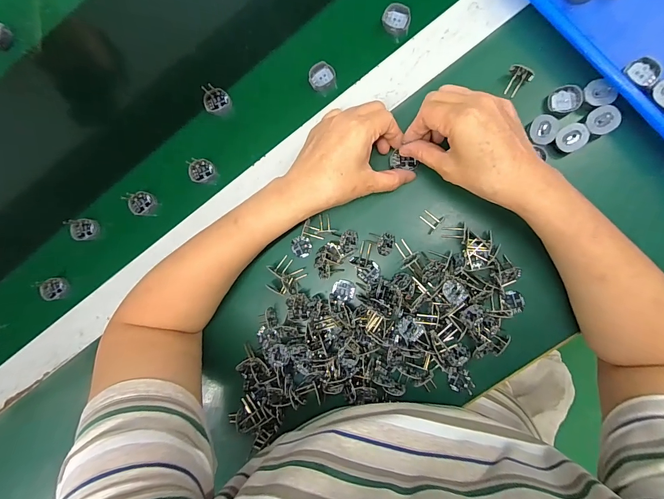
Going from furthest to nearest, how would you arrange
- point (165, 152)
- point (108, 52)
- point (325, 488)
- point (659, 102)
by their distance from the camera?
point (108, 52), point (165, 152), point (659, 102), point (325, 488)

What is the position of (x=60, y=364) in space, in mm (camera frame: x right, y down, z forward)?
(-332, 141, 430)

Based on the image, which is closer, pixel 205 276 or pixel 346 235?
pixel 205 276

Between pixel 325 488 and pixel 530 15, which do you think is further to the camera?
pixel 530 15

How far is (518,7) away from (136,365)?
50.4cm

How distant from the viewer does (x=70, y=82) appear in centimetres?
90.0

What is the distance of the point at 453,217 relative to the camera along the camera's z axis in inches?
13.73

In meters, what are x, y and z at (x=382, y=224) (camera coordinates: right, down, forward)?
(0.056, -0.027, 0.360)

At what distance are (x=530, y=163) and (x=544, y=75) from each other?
0.13 meters

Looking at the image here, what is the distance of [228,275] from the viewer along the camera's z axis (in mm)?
339

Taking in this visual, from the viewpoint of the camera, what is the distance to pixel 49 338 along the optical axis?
43.0 centimetres

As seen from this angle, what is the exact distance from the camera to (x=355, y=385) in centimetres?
34.9

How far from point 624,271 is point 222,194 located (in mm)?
393

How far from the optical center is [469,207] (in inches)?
13.59

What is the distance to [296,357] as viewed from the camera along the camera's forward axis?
35.6cm

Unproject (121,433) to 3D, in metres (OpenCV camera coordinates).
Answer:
(-0.151, 0.132, 0.252)

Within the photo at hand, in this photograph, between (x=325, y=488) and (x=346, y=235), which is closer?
(x=325, y=488)

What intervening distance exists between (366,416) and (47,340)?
0.40m

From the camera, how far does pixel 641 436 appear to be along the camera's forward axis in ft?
0.79

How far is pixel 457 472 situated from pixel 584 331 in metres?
0.17

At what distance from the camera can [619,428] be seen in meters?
0.26

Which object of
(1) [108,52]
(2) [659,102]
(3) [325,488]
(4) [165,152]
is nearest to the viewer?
(3) [325,488]

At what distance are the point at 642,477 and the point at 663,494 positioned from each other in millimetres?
14
